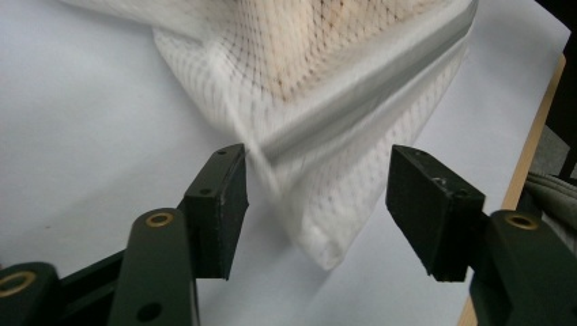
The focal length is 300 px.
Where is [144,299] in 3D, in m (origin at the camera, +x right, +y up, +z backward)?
(-0.023, -0.023, -0.048)

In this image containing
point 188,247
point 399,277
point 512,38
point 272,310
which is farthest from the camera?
point 512,38

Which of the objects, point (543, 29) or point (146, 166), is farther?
point (543, 29)

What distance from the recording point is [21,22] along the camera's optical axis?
15.8 centimetres

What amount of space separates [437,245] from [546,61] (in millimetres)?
368

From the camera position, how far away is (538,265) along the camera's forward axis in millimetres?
55

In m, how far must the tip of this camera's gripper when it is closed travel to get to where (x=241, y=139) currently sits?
0.05

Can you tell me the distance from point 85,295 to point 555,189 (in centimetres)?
34.5

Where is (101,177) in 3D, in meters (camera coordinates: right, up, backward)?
(-0.087, -0.007, -0.138)

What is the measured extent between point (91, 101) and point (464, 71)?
0.952ft

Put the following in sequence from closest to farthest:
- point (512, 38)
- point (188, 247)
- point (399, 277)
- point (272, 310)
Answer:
1. point (188, 247)
2. point (272, 310)
3. point (399, 277)
4. point (512, 38)

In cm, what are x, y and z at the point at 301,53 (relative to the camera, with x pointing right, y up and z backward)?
(0.9, 6.7, -18.2)

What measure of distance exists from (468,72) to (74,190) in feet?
1.01

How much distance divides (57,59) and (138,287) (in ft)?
0.53

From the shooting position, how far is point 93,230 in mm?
127

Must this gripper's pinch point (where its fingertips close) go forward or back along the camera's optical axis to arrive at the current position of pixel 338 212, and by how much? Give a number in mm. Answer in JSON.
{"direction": "forward", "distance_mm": 49}

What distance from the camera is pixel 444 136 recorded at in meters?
0.22

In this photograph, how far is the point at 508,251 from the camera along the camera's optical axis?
0.06 meters

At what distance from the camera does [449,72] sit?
24.1 centimetres

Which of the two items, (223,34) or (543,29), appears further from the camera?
(543,29)

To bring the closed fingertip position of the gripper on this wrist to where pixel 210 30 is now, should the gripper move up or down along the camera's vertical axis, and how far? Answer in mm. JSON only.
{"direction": "up", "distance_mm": 84}

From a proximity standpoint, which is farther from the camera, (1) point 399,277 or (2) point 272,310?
(1) point 399,277

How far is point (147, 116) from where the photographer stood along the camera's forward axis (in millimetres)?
157

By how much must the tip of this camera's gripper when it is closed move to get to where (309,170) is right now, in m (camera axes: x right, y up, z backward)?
(0.002, 0.002, -0.048)

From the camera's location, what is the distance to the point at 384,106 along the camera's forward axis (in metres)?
0.19

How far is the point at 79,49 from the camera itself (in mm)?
162

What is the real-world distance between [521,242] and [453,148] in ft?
0.58
